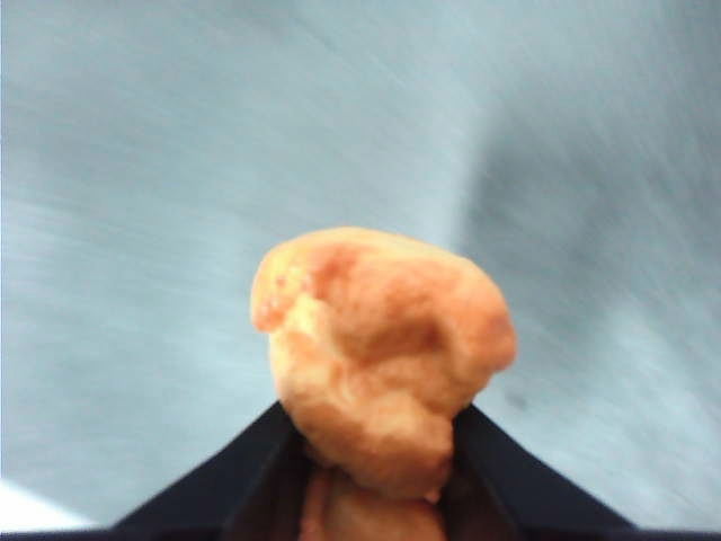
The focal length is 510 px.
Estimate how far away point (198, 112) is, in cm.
23.7
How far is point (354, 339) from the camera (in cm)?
8.1
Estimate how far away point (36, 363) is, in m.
0.280
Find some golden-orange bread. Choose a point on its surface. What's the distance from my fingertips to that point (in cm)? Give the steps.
Where the fingertips would meet: at (373, 391), depth ≈ 12.3 cm
Golden-orange bread: at (389, 329), depth ≈ 8.2 cm
Ahead = object depth - fingertip depth = 8.2 - 12.3 = -4.1 cm
Right of the fingertips ≈ 0.2 cm
Down from the fingertips ≈ -2.0 cm
Distance = √(ahead² + right² + down²) = √((-4.1)² + 0.2² + (-2.0)²) = 4.6 cm
